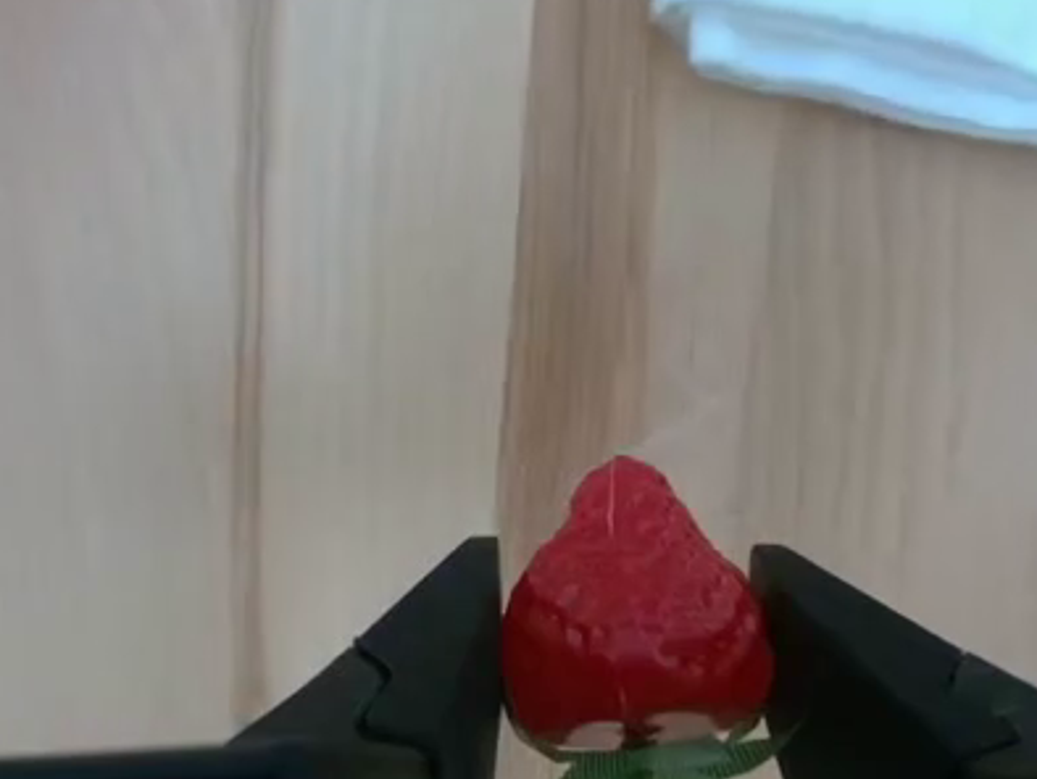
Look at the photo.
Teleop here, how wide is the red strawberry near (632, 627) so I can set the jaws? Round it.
1in
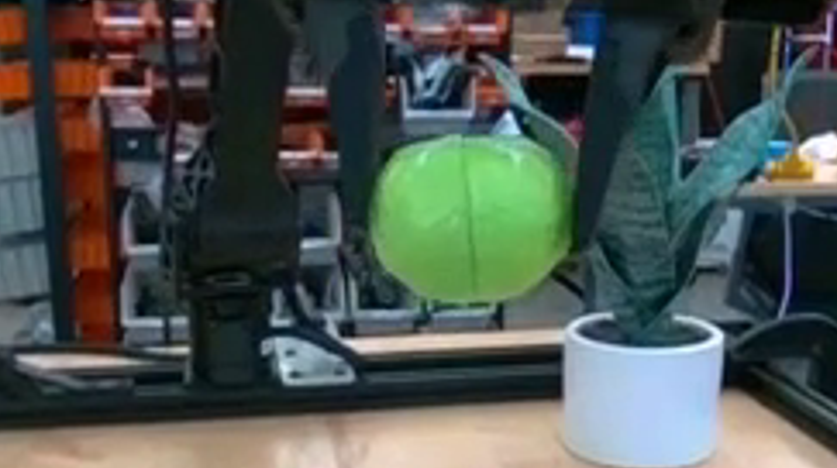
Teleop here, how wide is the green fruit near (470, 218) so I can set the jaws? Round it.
2in
